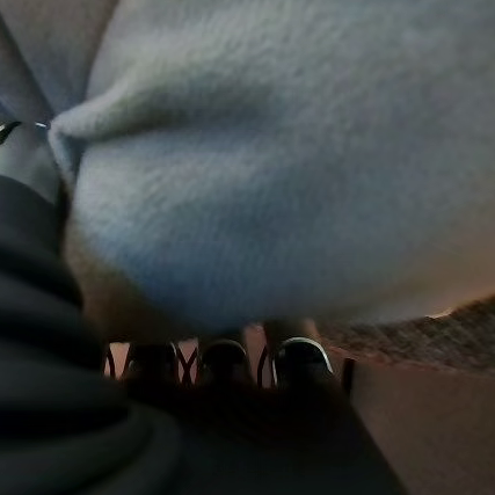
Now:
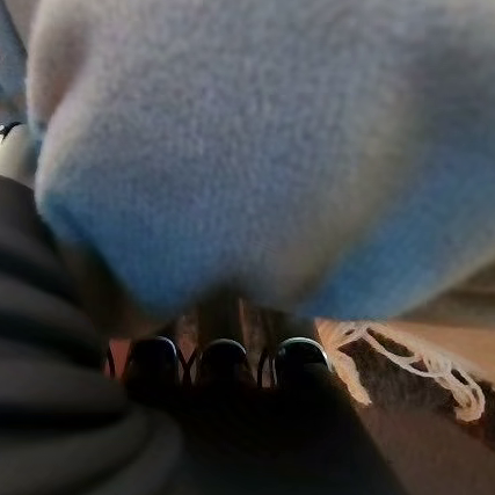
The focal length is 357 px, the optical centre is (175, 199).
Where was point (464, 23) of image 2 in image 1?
out of view
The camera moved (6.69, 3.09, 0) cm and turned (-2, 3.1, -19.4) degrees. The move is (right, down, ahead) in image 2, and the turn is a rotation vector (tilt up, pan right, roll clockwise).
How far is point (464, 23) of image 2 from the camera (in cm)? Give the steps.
Same point in image 1: out of view, so can't triangulate
Depth: about 4.2 cm
